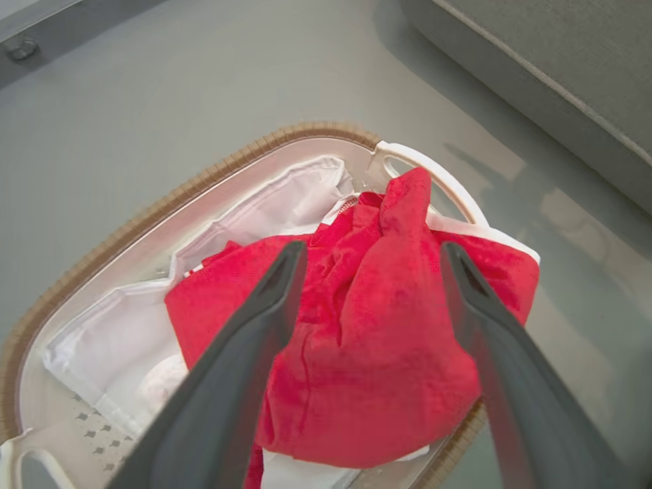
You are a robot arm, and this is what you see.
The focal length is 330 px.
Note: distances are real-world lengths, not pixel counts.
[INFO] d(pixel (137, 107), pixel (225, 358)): 17.9 in.
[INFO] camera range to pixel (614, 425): 12.5 in.
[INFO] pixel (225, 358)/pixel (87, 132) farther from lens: Pixel (87, 132).
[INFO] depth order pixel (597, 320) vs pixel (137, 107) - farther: Pixel (137, 107).
